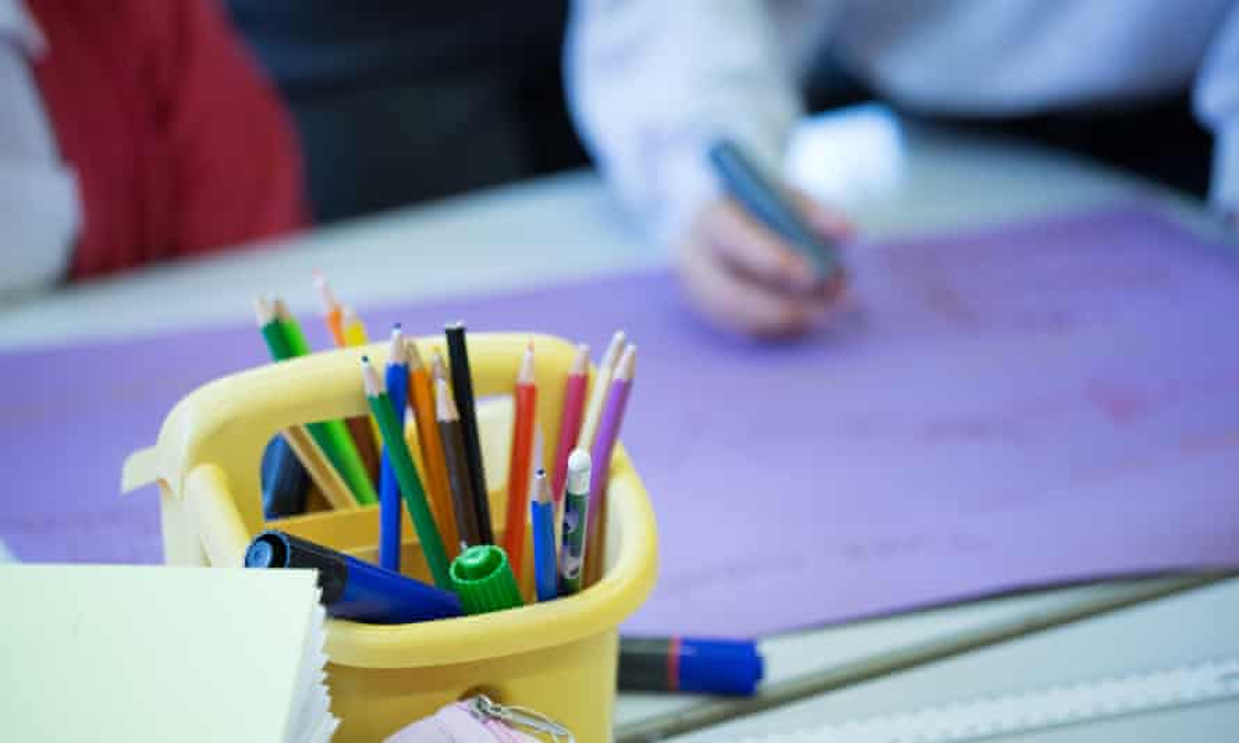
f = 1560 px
Planning a pinch grasp on the marker with blue cap @ [354, 582]: how wide is it (centimeters)? Leave out the unit.

2.0

the green colored pencil @ [407, 476] broader than 2 cm
True or false?

false

open gripper how much for the orange colored pencil @ [521, 462] (centimeters)? Leave out the unit.

0.7

Width of the wooden pencil @ [606, 461] please. Give it in centimeters. Leave out the unit.

0.8

